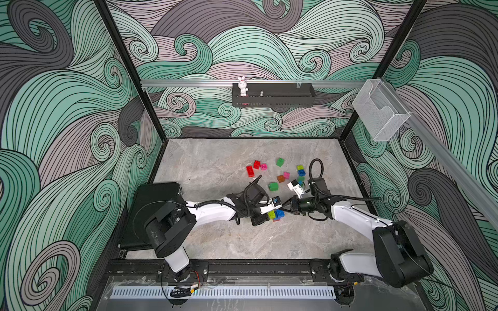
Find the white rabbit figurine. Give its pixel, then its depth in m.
(242, 83), 0.906 m
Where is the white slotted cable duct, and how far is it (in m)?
(158, 292), 0.710 m
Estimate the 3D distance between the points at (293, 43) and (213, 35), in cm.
35.4
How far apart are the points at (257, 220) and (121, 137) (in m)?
0.715
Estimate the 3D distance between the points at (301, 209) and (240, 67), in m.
0.708
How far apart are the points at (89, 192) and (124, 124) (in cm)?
33.8
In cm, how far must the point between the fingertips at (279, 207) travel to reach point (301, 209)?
10.7
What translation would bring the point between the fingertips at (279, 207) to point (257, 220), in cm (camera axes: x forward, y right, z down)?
-7.5, -9.9, 3.0
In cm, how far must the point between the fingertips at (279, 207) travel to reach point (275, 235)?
12.8
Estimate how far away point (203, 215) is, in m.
0.500
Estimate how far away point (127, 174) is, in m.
0.910
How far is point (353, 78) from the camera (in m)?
0.969
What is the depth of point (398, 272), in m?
0.408
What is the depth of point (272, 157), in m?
1.140
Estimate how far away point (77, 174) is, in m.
0.636
